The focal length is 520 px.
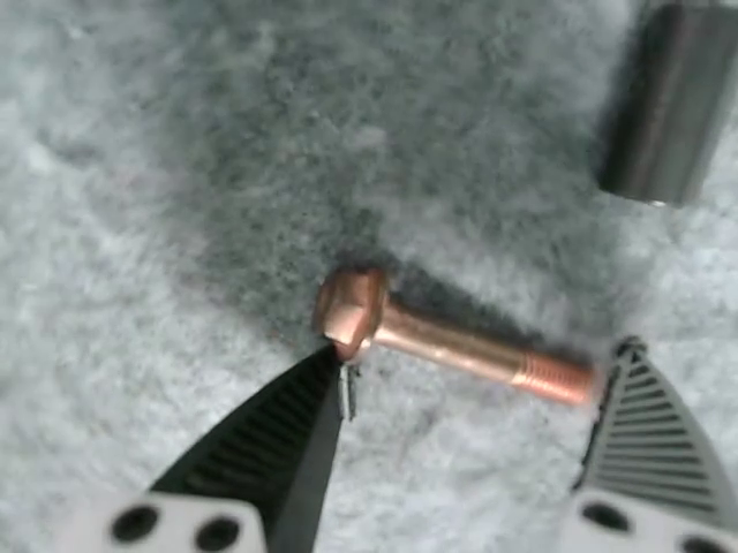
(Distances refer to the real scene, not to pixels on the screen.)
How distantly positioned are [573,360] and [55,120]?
0.119m

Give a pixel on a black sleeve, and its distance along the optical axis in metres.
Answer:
[670, 111], 0.100 metres

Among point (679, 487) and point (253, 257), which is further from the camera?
point (253, 257)

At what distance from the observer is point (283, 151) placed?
102 mm

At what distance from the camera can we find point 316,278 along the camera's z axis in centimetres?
11.1

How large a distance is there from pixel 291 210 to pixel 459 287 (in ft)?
0.131

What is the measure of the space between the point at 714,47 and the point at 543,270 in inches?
2.04

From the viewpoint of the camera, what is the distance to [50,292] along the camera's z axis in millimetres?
107

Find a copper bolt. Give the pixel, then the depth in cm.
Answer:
[444,347], 11.3 cm

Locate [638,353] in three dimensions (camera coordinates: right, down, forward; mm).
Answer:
(61, 17, 117)

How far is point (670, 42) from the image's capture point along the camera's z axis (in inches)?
3.81

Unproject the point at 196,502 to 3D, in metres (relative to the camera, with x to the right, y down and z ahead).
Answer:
(-0.025, 0.033, 0.077)

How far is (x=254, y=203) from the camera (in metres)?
0.105

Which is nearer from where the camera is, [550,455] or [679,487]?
[679,487]

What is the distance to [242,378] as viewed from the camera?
0.116 metres

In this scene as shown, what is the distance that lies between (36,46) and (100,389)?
6.9 centimetres

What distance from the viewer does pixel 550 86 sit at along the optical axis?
10.2cm

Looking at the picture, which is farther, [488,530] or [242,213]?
[488,530]

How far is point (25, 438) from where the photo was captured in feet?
0.382
